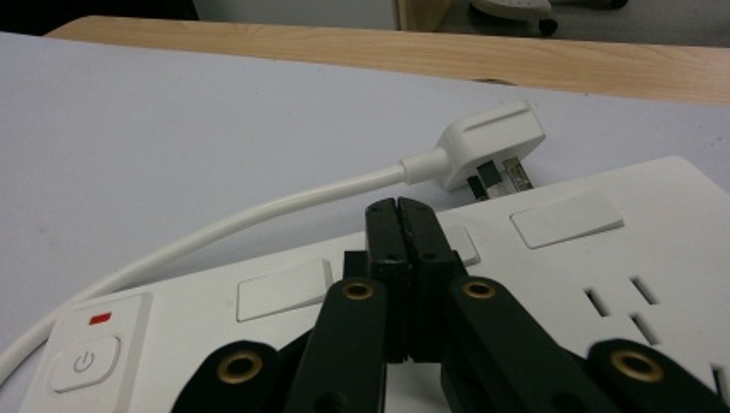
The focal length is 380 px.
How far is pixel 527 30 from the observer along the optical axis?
1473mm

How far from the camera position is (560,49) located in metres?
0.262

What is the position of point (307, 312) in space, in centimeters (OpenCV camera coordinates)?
(-1.6, 3.0, 10.6)

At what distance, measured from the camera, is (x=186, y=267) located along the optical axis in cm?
15.8

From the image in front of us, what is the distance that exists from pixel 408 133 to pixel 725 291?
13.5 centimetres

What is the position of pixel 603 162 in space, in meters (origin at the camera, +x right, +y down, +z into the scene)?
(0.103, -0.019, 0.160)

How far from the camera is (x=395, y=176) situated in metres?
0.142

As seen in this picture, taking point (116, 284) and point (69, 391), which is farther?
point (116, 284)

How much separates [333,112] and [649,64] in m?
0.202

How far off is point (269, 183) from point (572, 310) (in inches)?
5.51

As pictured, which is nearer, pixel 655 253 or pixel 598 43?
pixel 655 253

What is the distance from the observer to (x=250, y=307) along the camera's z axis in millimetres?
110

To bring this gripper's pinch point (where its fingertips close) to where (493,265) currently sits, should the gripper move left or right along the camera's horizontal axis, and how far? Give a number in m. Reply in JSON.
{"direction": "right", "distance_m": 0.028}

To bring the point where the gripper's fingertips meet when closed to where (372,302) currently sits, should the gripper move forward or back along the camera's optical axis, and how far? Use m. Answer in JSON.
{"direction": "back", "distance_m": 0.046}

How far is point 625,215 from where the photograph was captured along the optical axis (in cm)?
11.1

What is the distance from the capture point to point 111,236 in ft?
0.584

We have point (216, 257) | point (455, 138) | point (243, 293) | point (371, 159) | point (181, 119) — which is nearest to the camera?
point (243, 293)

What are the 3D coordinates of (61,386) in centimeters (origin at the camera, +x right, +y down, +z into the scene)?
(-8.4, 5.0, 10.3)

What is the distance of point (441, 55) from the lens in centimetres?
28.2

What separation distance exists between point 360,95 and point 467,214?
0.130 m

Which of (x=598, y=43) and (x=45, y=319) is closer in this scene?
(x=45, y=319)

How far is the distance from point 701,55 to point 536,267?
23.3cm

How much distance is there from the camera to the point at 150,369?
0.104 metres

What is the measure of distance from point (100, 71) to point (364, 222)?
29.4cm

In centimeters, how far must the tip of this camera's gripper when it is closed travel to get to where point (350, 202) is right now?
5.9

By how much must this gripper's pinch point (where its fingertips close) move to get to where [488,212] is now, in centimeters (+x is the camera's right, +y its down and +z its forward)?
(3.1, -0.4, 0.7)

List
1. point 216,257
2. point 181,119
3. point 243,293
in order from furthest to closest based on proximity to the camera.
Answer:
point 181,119 → point 216,257 → point 243,293
